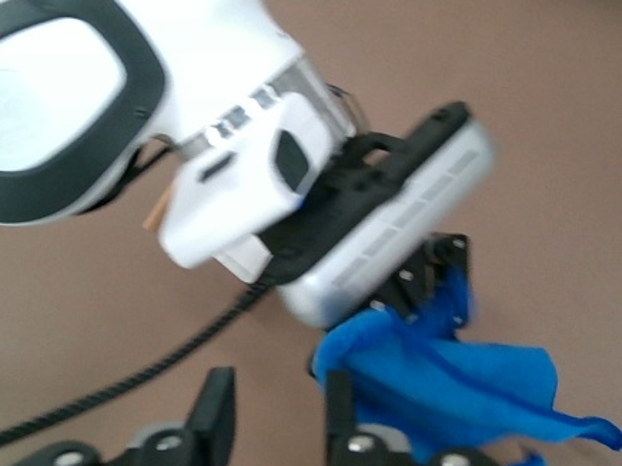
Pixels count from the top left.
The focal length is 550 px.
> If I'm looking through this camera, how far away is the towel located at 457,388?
In this image, the depth of the towel located at 457,388 is roughly 0.202 metres.
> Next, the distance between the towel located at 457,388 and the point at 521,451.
From the towel located at 457,388 to the point at 521,451 it is 0.335 metres.
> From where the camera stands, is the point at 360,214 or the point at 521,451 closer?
Out of the point at 360,214 and the point at 521,451, closest to the camera is the point at 360,214.
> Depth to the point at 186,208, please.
The range from the camera to the point at 186,208 is 0.258 metres.
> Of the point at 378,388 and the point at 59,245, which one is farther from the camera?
Comparing the point at 378,388 and the point at 59,245, the more distant object is the point at 59,245.
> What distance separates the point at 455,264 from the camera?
The distance between the lens and the point at 455,264 is 0.286 metres.
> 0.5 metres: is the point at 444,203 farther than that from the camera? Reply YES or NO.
NO
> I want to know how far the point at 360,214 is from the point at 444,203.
The segment joining the point at 360,214 and the point at 444,203 has a length of 0.041 metres.
